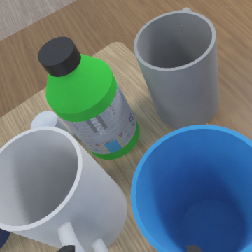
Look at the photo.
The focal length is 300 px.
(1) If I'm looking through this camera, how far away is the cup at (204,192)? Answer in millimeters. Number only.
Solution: 258
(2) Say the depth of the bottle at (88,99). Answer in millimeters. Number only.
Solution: 248
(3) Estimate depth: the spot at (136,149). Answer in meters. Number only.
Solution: 0.325
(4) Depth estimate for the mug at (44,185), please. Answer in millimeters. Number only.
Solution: 288
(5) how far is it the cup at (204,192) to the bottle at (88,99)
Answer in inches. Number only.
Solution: 5.0
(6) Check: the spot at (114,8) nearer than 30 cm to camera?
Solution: nope
